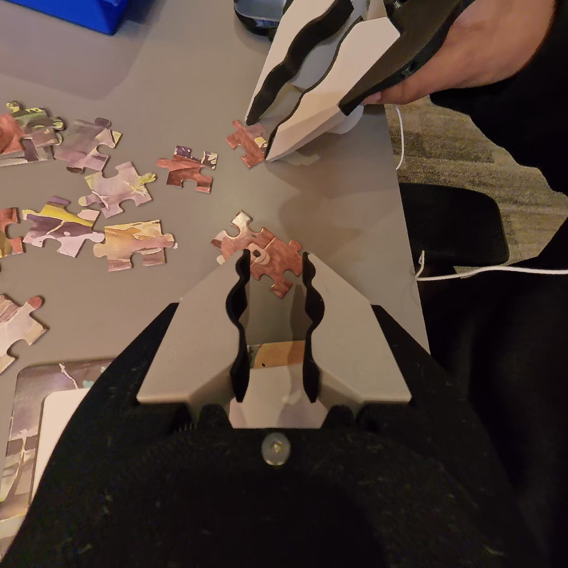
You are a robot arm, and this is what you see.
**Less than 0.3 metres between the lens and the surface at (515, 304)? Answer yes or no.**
Yes

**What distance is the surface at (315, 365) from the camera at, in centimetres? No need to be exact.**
I'd say 7 centimetres.

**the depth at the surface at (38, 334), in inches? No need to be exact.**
Roughly 5 inches.

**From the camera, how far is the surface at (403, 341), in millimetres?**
80 millimetres or so.

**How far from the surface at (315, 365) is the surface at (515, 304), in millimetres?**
Close to 191 millimetres.

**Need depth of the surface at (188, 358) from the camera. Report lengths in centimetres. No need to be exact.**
I'd say 7 centimetres.

